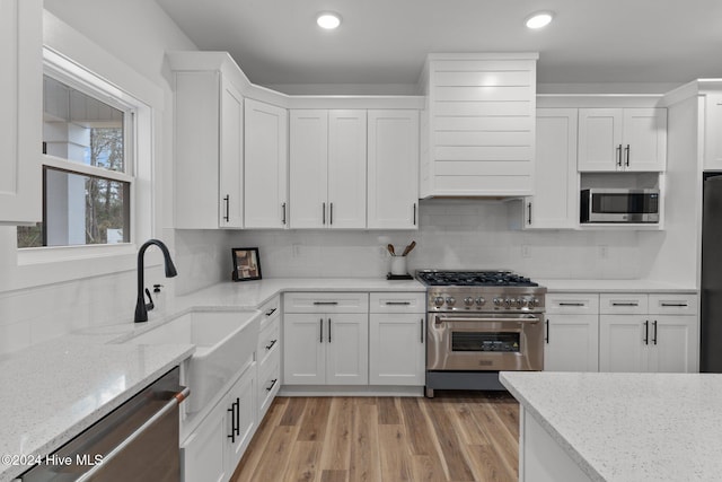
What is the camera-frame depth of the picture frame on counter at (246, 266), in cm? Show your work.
Opposite edges: (246, 247), (246, 280)
Physical size across the line of sight ≈ 30.0 cm
Size in pixels = 280 - 247 = 33 px
Focal length ≈ 400 px
Distance from the camera = focal length * physical size / size in pixels = 400 * 30.0 / 33 = 363.6 cm
